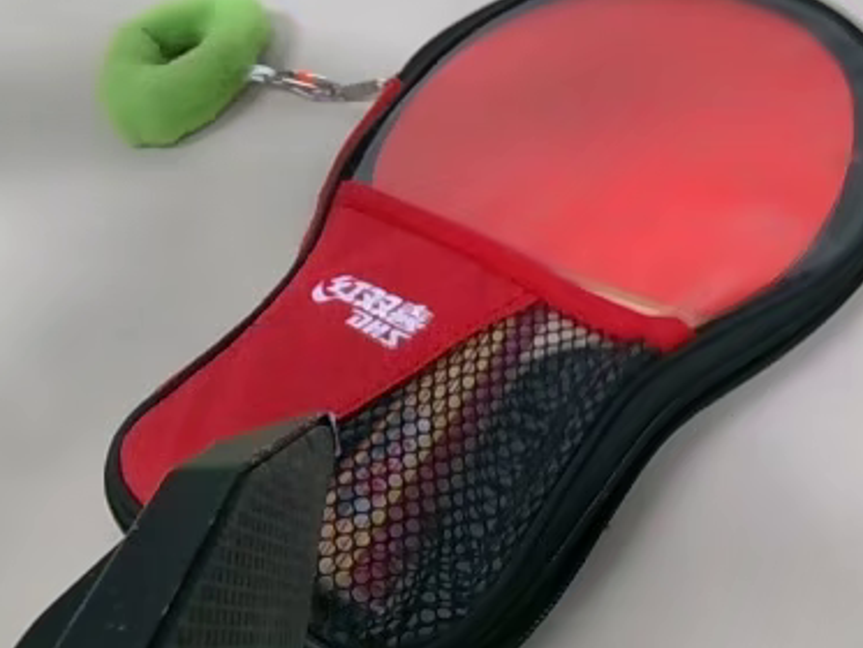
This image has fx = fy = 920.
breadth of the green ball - 7.1 centimeters.
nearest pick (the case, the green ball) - The case.
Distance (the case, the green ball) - 17.4 centimeters.
